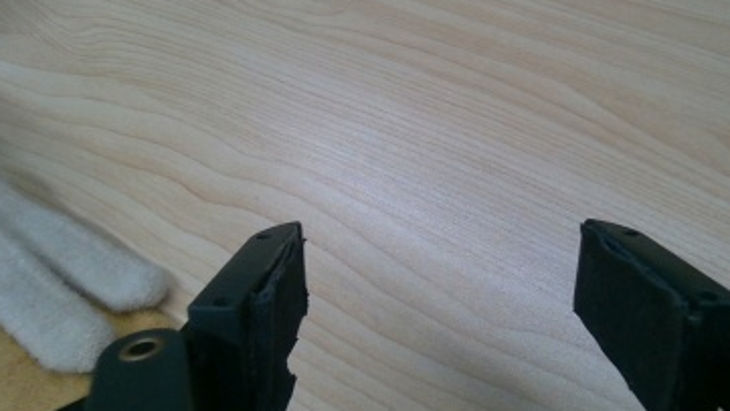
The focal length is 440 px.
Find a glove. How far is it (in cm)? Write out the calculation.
Location: (45, 262)
Opposite edges: (10, 333), (73, 222)
Size in pixels = √((73 − 10)² + (333 − 222)²) = 128 px
Physical size ≈ 4.5 cm
Depth = focal length × physical size ÷ size in pixels = 440 × 4.5 ÷ 128 = 15.5 cm
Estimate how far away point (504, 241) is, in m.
0.167
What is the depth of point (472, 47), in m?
0.218
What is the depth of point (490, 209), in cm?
17.4
